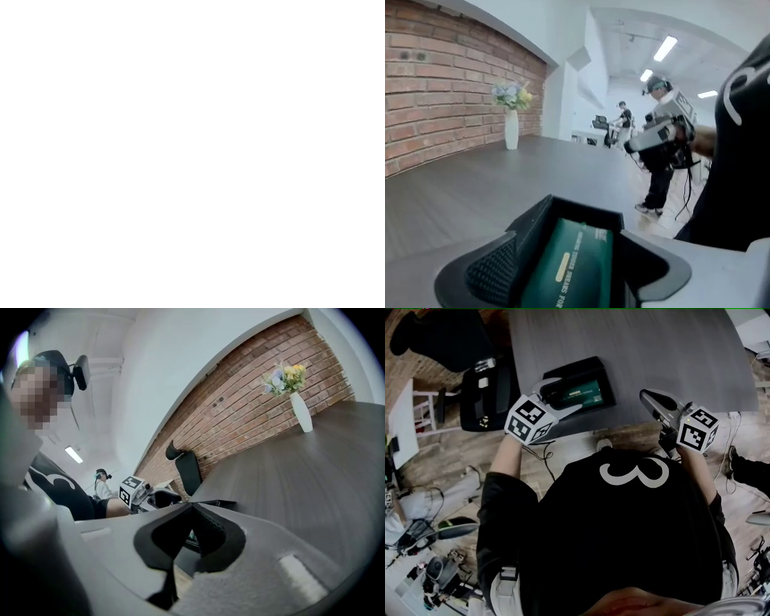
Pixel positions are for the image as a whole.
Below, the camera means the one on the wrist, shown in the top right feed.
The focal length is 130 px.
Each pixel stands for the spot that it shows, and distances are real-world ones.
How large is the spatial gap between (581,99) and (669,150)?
9.012 feet

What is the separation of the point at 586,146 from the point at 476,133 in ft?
2.405

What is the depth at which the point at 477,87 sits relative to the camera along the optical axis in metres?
0.566

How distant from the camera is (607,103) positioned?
5213mm

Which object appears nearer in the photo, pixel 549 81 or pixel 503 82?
pixel 503 82

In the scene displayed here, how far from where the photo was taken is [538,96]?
1179 millimetres

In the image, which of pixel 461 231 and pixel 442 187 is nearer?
pixel 461 231

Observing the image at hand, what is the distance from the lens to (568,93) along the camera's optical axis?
1326 millimetres

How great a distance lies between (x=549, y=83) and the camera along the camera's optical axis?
1.227 metres

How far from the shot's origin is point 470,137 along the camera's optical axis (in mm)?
585

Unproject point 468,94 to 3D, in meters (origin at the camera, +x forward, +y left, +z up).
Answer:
(0.528, 0.528, 0.309)

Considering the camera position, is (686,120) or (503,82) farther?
(503,82)

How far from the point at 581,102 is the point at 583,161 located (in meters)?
2.445

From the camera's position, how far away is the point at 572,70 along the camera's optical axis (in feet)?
4.232

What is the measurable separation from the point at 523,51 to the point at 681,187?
3.433 m

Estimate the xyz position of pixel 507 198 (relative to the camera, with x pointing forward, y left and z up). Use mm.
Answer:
(309, 181, -114)

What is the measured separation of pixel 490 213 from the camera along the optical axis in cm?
24.7
